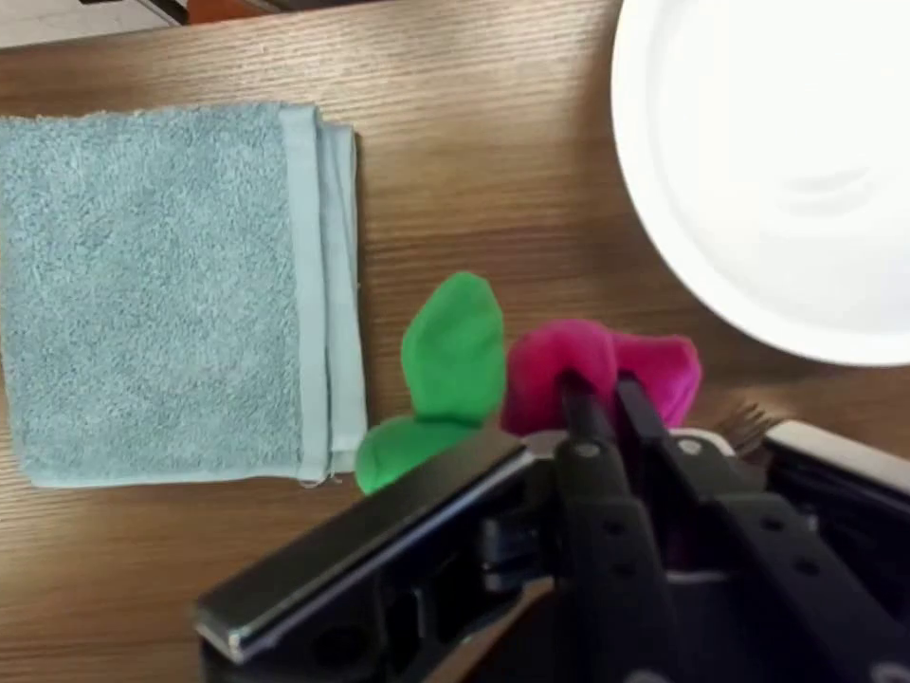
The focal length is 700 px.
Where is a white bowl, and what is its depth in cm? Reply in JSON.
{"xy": [854, 134], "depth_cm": 32.0}
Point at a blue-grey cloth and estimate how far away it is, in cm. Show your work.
Pixel: (176, 210)
Edges: (163, 109), (179, 481)
Size in pixels = sqrt((179 - 163)**2 + (481 - 109)**2) = 372 px
Real size ~ 17.2 cm
Distance from the camera = focal length * real size / size in pixels = 700 * 17.2 / 372 = 32.4 cm
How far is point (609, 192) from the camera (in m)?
0.331
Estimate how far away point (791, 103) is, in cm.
31.8
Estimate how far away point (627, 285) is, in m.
0.337
